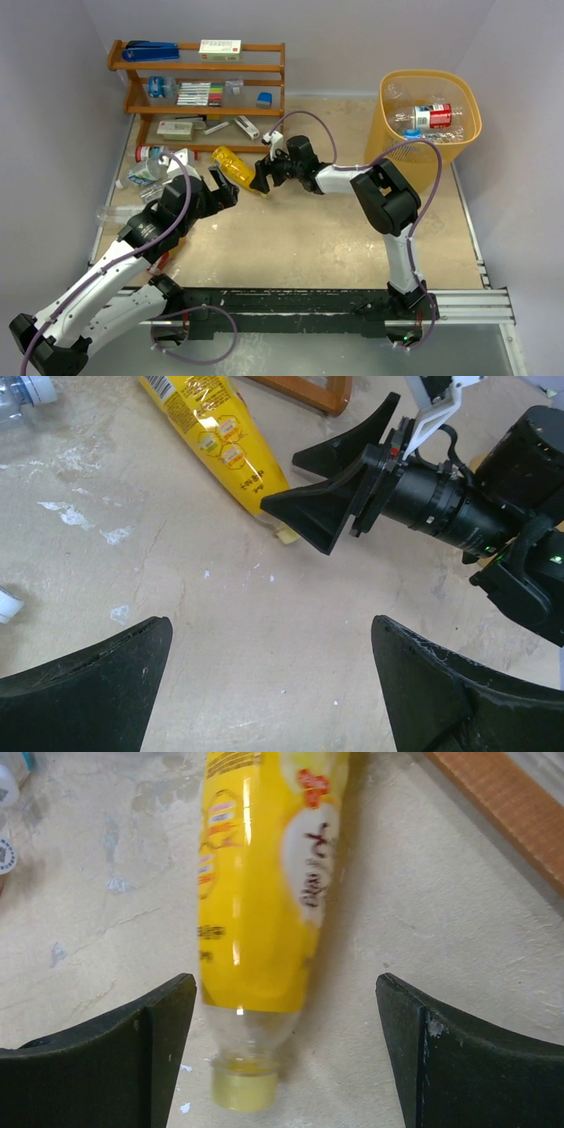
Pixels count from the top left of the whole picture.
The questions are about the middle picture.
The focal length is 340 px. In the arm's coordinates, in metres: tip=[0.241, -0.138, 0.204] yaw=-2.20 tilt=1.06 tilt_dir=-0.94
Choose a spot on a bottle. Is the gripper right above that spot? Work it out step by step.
Bottle: pixel (215, 432)
Spot straight below the gripper: (178, 617)
Gap right in the image ≈ 0.010 m
Gap up in the image ≈ 0.161 m
Image right, in the arm's axes = (cos(yaw), sin(yaw)) = (cos(-2.20), sin(-2.20)) = (-0.589, -0.808)
Image up, in the arm's axes = (-sin(yaw), cos(yaw)) = (0.808, -0.589)
Move = gap right * image right + gap up * image up = 0.010 * (-0.589, -0.808) + 0.161 * (0.808, -0.589) = (0.124, -0.103) m
Target = tip + move = (0.241, -0.138) + (0.124, -0.103) = (0.365, -0.241) m
Distance to move = sqrt(0.124^2 + (-0.103)^2) = 0.161 m
Lined up (within 0.02 m)? 0.161 >= 0.02, so no
